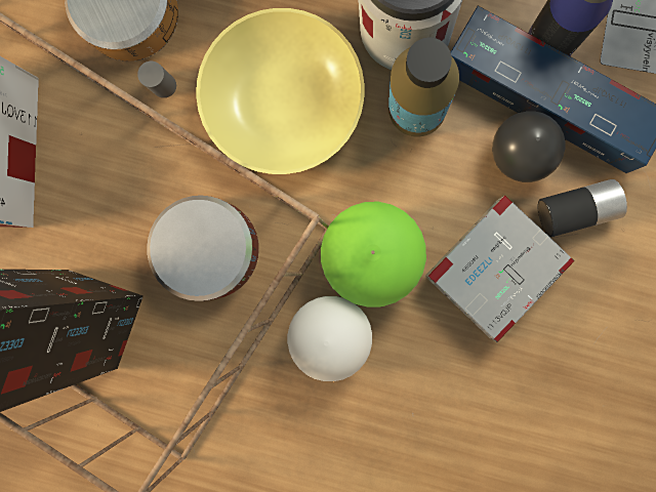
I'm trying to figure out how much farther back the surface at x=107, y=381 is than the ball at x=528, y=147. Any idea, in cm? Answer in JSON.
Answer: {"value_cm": 7.7}
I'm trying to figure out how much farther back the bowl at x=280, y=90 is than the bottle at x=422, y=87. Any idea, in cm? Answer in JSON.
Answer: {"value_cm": 10.5}
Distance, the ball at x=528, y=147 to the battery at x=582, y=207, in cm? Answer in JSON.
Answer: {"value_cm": 6.9}
